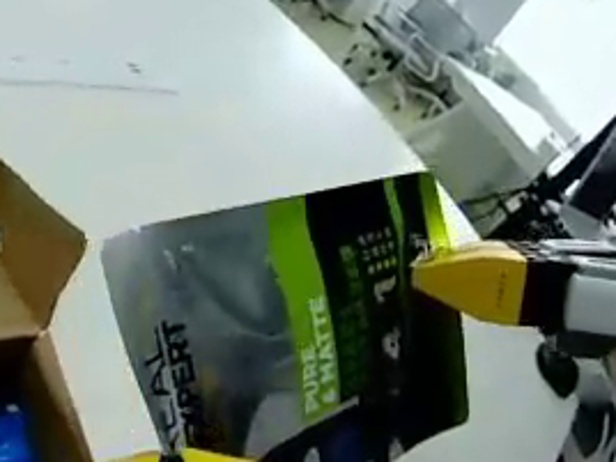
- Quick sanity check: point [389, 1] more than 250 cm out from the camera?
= Yes.
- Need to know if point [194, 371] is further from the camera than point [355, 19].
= No.
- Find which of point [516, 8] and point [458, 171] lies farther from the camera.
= point [516, 8]
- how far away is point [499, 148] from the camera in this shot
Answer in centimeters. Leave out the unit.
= 216
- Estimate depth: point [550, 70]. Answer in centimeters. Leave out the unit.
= 418
